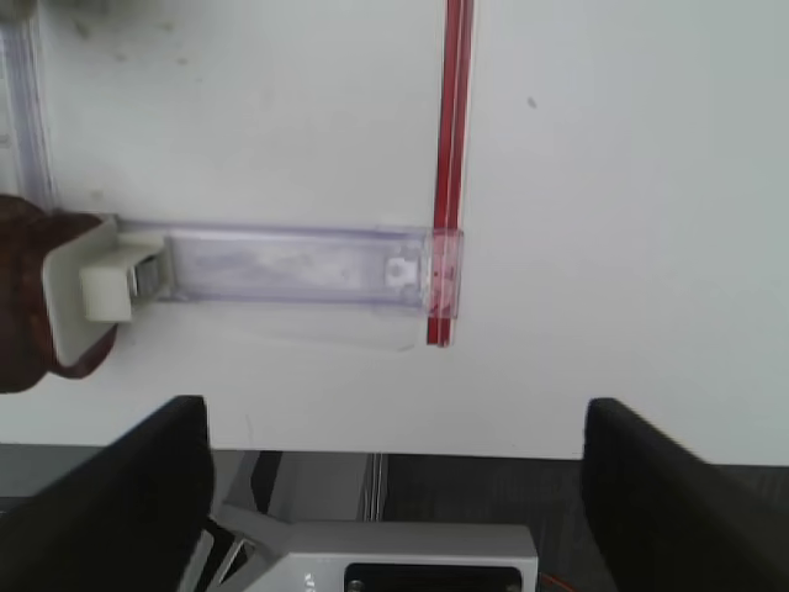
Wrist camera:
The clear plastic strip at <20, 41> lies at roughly 226 mm from the camera.
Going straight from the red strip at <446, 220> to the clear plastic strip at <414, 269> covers 25 mm.
